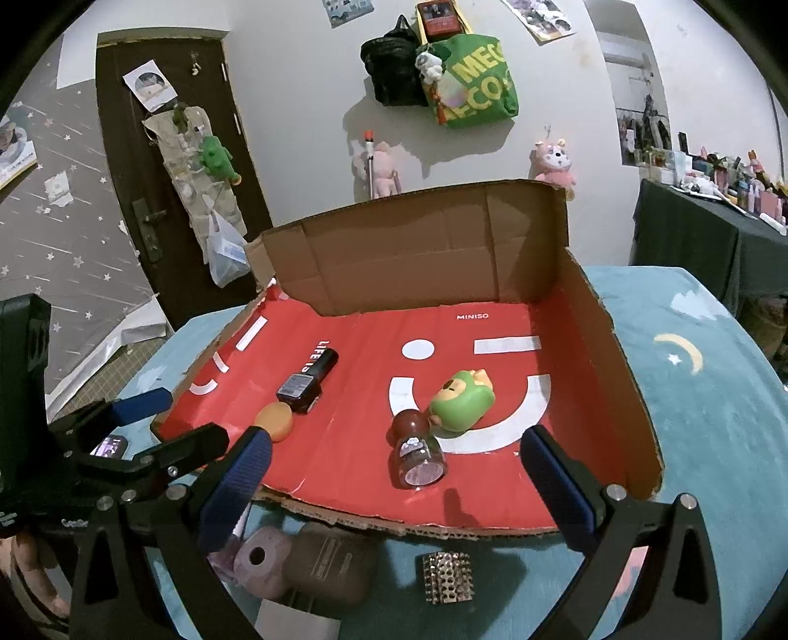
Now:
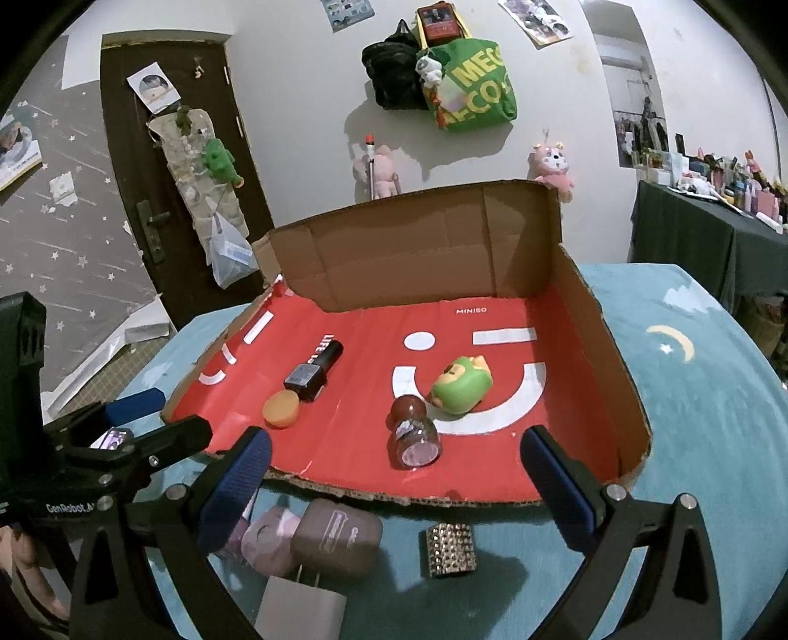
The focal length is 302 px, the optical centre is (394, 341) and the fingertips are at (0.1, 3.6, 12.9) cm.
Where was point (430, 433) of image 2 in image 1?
[433, 452]
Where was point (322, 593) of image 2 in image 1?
[316, 618]
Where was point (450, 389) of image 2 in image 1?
[450, 407]
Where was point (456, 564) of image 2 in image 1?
[453, 594]
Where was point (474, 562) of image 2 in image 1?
[471, 591]
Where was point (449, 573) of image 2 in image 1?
[446, 603]
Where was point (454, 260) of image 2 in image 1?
[455, 263]
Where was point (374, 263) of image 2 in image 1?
[371, 265]
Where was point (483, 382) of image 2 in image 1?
[485, 399]
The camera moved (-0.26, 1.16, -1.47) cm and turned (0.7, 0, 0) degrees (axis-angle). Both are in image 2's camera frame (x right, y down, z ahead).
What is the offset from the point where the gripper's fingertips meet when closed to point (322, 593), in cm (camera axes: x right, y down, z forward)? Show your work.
Match in image 1: (316, 618)
Lens distortion: too large to triangulate
Depth by eye: about 11.5 cm
Right of the camera: about -3.8 cm
Down from the camera: about 13.3 cm
From the fingertips = (right, down, depth) - fingertips = (-3.8, 13.3, 11.5) - (0.1, 3.6, 12.9) = (-3.9, 9.7, -1.4) cm
Between the fingers? no
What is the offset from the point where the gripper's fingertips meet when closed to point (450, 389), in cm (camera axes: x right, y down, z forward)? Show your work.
Match in image 1: (450, 407)
Lens distortion: small
With the camera's turn undone = (450, 407) rotated by (-0.7, 0, 0) degrees = (450, 411)
Shift in y = 411 - 389 = 22 px
Pixels from centre = 411 - 341 = 70 px
Depth = (focal length * move down - pixels from centre * move ahead) / shift = (302 * 1.16 - 70 * (-1.47)) / 22 = (350.32 - (-102.9)) / 22 = 453.22 / 22 = 20.6 cm
Right of the camera = (x - centre x) * depth / focal length = (450 - 394) * 20.6 / 302 = 3.8 cm
Down from the camera = (y - centre y) * depth / focal length = (389 - 341) * 20.6 / 302 = 3.3 cm
From the fingertips = (right, down, depth) - fingertips = (3.8, 3.3, 20.6) - (0.1, 3.6, 12.9) = (3.7, -0.3, 7.7) cm
Between the fingers? no
